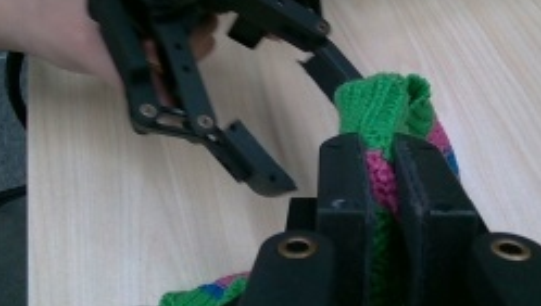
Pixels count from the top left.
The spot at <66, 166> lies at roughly 12.0 in from the camera.
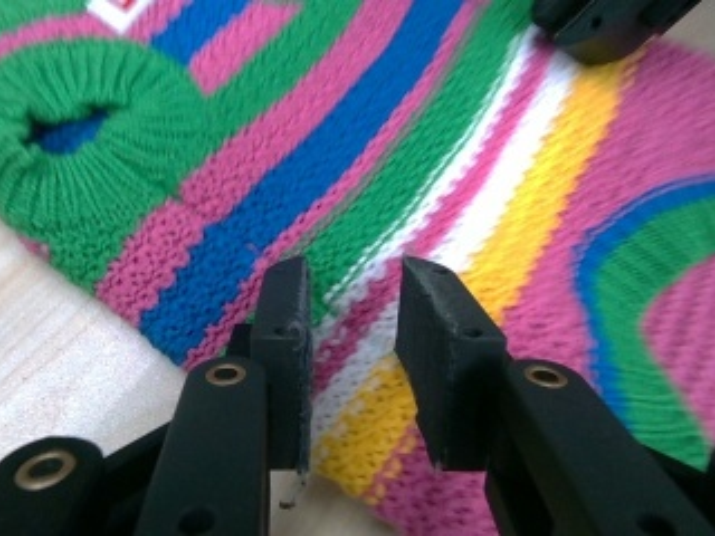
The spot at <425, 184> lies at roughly 5.1 in from the camera.
